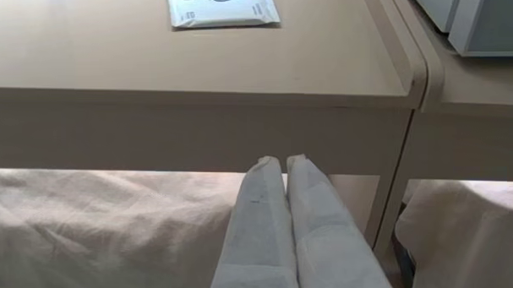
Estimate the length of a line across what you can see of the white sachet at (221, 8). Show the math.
Real span ≈ 12.2 cm
Edges: (170, 11), (274, 5)
Span in pixels = √((274 − 170)² + (11 − 5)²) = 104 px
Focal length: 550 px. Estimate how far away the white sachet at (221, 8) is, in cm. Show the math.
Distance from the camera = focal length × real span ÷ span in pixels = 550 × 12.2 ÷ 104 = 64.5 cm
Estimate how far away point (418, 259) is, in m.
0.955
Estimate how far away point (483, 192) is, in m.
0.811
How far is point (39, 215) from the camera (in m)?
0.851
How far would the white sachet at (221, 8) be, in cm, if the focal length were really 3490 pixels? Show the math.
Distance from the camera = focal length × real span ÷ span in pixels = 3490 × 12.2 ÷ 104 = 409.4 cm
